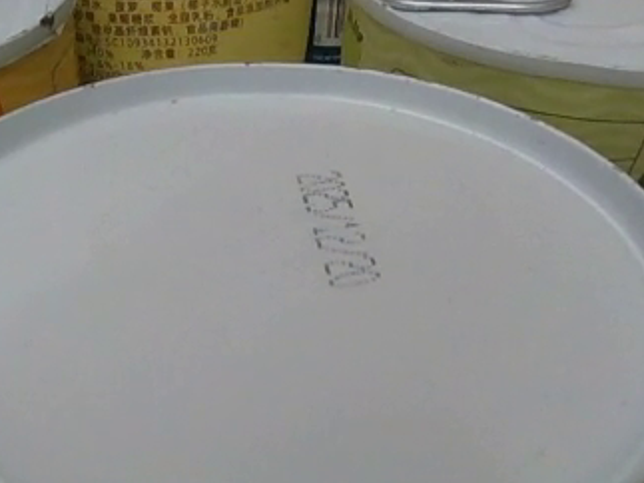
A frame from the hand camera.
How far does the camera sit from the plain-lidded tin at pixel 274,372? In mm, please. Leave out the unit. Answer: 57
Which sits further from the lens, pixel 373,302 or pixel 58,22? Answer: pixel 58,22
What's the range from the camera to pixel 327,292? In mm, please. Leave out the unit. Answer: 65
